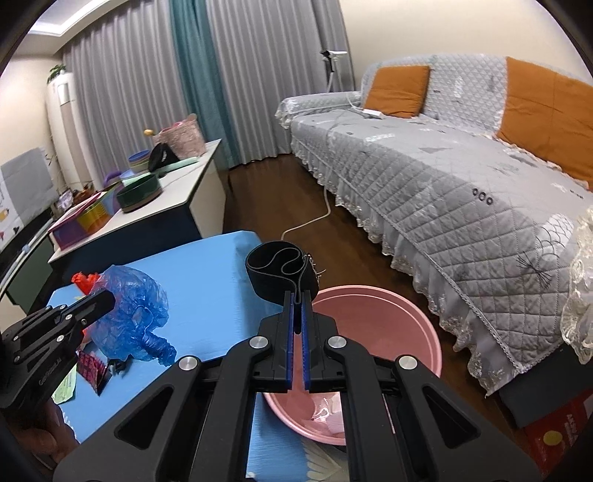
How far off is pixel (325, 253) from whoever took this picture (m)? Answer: 0.89 m
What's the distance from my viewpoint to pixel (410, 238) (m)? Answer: 0.55 m
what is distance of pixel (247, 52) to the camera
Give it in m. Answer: 1.56 m
